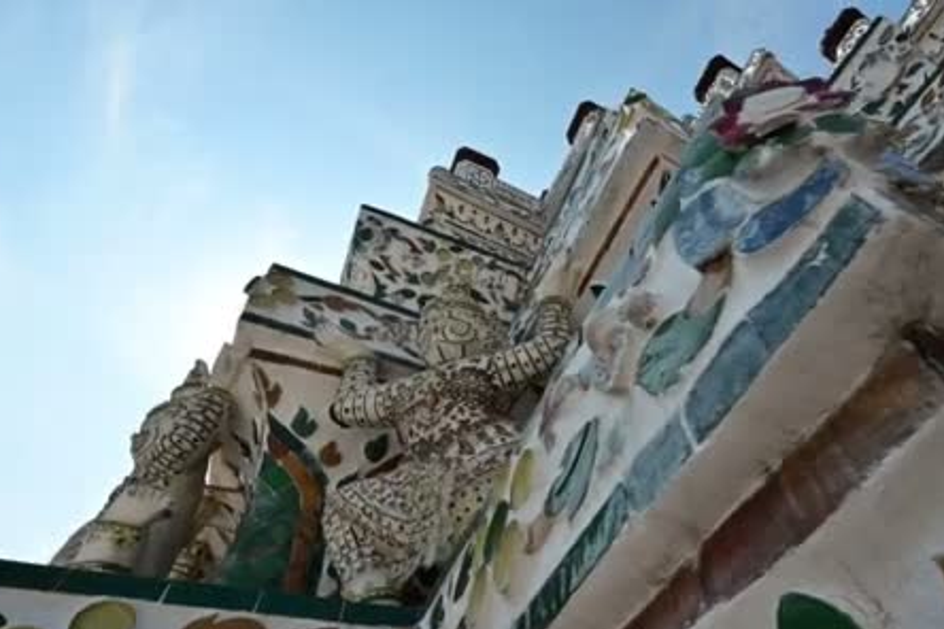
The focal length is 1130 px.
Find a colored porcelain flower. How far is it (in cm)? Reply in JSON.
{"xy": [774, 111], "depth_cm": 140.6}
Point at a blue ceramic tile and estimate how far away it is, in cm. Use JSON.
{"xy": [813, 273], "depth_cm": 114.6}
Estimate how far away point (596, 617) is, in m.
1.345
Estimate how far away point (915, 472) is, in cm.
111.9
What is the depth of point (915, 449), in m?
1.115
